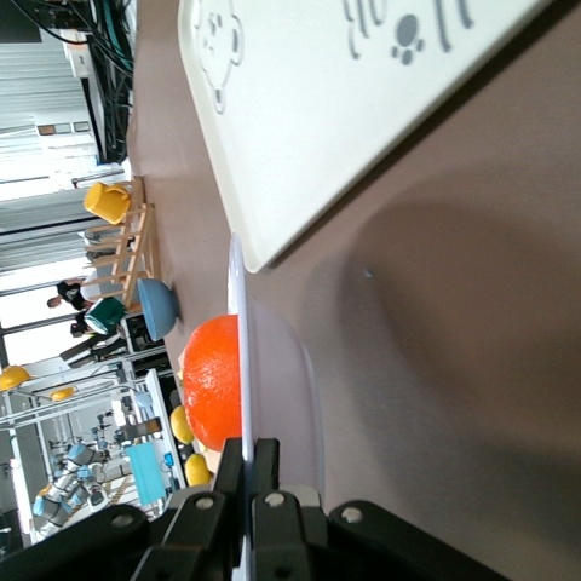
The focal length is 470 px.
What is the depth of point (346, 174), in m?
0.265
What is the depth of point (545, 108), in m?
0.153
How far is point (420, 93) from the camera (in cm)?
19.8
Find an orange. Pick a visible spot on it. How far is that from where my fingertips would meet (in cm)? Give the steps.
Where the fingertips would meet: at (252, 463), depth ≈ 16.4 cm
Orange: at (210, 357), depth ≈ 22.0 cm
Forward = object depth − fingertip depth = 22.0 − 16.4 = 5.6 cm
Right of the fingertips ≈ -2.4 cm
Down from the fingertips ≈ -2.9 cm
Distance = √(forward² + right² + down²) = √(5.6² + (-2.4)² + (-2.9)²) = 6.7 cm
